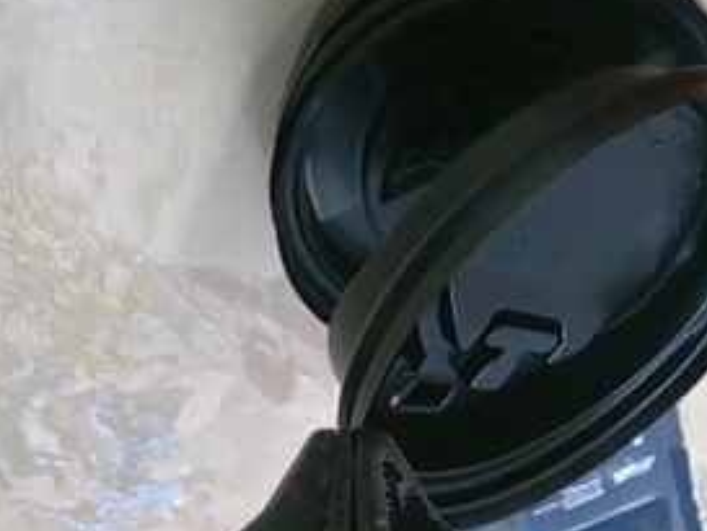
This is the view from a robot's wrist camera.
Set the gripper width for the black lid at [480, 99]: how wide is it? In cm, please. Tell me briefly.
The black lid at [480, 99] is approximately 9.4 cm in width.
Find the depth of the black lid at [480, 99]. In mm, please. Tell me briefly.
The distance from the camera to the black lid at [480, 99] is 189 mm.
